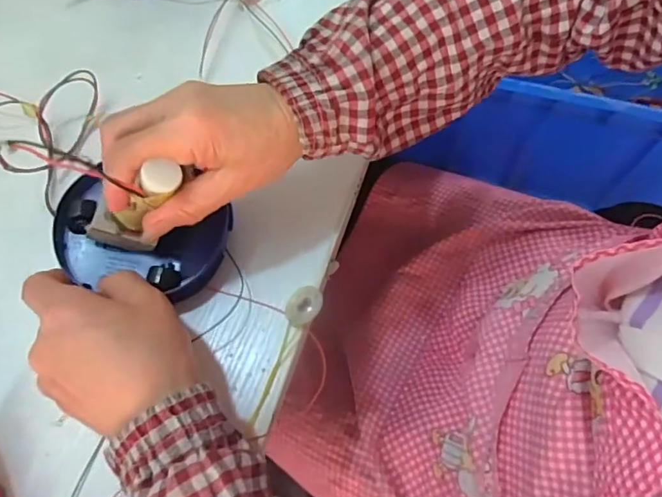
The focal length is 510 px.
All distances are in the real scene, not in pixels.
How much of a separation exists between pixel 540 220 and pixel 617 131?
20.2 cm

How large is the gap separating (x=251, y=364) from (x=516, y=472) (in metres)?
0.204

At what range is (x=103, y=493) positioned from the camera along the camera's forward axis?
0.291 meters

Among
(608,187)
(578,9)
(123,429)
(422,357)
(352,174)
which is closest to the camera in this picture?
(123,429)

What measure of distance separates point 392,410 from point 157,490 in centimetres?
28.0

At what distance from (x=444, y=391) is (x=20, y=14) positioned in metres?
0.499

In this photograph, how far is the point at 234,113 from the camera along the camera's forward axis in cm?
26.3

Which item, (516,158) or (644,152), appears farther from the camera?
(516,158)

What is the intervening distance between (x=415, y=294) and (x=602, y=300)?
9.63 inches

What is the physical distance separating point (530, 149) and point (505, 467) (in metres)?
0.444

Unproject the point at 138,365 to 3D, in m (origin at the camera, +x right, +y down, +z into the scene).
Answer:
(-0.093, 0.056, 0.252)

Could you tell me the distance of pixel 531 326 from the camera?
0.411 m

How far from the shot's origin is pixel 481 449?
0.403 m

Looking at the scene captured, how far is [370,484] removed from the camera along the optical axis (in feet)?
1.483

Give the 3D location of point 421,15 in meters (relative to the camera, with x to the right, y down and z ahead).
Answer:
(0.052, -0.133, 0.284)

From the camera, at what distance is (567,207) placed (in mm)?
525

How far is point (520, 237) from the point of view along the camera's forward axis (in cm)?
52.1

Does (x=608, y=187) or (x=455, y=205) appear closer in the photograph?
(x=455, y=205)

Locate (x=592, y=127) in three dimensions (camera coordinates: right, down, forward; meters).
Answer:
(0.320, -0.149, 0.625)

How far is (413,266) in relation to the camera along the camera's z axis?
556 mm

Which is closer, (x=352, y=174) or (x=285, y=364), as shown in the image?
(x=285, y=364)

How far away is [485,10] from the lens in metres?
0.283

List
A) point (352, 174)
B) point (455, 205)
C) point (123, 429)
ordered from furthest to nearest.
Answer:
1. point (455, 205)
2. point (352, 174)
3. point (123, 429)
